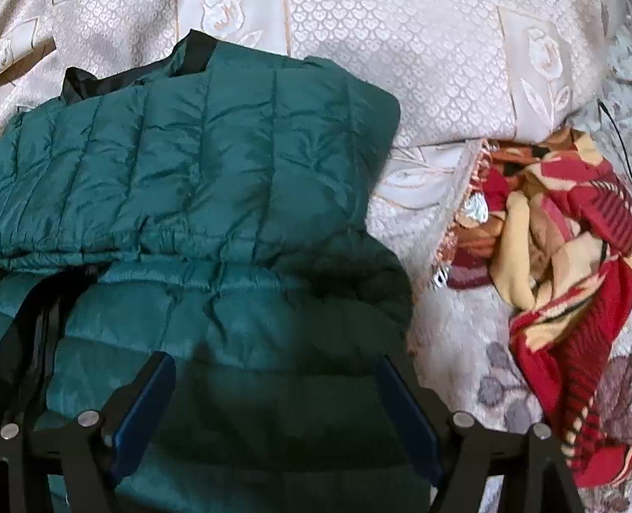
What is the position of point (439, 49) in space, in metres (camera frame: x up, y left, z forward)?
(0.180, -0.113, 0.204)

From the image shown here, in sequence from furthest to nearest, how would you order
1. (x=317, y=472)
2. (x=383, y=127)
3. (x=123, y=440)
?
(x=383, y=127) → (x=317, y=472) → (x=123, y=440)

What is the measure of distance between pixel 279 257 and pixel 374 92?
15.6 cm

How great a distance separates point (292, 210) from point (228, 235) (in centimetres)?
3.5

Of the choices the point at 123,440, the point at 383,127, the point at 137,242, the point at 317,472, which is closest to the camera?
the point at 123,440

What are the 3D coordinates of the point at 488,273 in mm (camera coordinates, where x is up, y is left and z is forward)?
(-11, -137, 214)

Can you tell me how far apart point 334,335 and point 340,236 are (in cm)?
5.0

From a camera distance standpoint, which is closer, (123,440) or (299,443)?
(123,440)

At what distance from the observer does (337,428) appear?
4.35 inches

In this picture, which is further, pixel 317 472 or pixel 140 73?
pixel 140 73

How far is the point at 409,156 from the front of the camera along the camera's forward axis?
24.8 cm

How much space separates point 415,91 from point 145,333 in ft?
0.878

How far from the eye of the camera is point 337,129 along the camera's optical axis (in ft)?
0.593

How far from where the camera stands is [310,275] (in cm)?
15.5

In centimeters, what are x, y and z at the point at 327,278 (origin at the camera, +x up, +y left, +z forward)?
(-1.1, -0.6, 15.6)

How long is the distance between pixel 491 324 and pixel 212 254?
0.184 m

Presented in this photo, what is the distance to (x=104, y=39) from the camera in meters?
0.190

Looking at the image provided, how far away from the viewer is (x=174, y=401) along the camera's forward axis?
11.0 centimetres

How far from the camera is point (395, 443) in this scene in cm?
10.8

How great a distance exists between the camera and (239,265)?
0.511ft

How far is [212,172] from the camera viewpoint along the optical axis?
0.540 feet

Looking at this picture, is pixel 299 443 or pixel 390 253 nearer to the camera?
pixel 299 443

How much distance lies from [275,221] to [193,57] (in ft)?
0.589
